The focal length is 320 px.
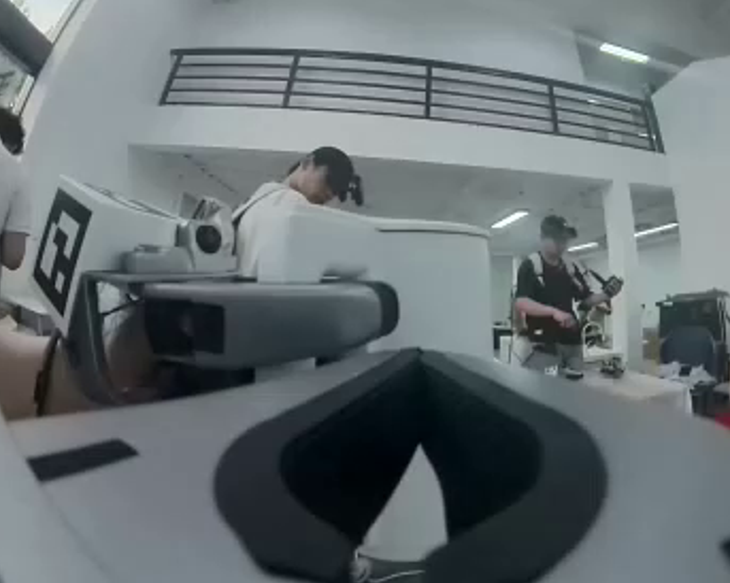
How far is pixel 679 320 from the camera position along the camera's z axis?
6.164 feet

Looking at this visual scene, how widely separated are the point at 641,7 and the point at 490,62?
274.4cm

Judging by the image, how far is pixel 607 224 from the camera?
271.2cm

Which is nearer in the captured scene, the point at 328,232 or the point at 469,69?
the point at 328,232

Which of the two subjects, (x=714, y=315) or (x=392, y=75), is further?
(x=392, y=75)

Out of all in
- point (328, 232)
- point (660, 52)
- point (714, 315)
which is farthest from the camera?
point (660, 52)

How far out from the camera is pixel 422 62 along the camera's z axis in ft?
8.880

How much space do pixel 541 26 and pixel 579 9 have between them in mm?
758

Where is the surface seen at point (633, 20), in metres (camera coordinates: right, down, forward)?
(3.561, -3.523, 2.322)

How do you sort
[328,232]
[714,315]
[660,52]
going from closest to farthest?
[328,232] → [714,315] → [660,52]

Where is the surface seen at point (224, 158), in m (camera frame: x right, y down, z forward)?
(-1.521, -1.299, 3.152)

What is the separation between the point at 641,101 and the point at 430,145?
2.846 metres

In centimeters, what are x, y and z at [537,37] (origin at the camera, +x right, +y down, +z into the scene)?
(196.8, -295.6, 263.0)

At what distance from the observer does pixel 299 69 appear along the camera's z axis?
2787 millimetres

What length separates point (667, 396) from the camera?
1.062 metres

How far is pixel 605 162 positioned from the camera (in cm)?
250.2

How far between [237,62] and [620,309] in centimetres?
470.3

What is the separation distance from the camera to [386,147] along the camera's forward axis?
273.5 centimetres

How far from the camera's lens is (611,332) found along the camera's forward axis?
2.780 m

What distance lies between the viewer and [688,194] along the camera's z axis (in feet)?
6.796

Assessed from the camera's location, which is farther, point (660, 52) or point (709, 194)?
point (660, 52)

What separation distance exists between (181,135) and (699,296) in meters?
4.828

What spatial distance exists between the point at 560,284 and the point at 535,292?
17.2 cm
